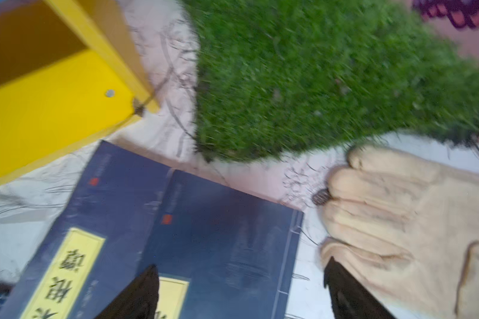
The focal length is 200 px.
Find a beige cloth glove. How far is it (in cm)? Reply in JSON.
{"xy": [431, 227], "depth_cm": 18.8}
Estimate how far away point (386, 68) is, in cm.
17.1
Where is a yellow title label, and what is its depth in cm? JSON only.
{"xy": [45, 314], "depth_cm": 16.7}
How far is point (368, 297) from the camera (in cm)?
7.2
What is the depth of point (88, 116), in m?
0.22
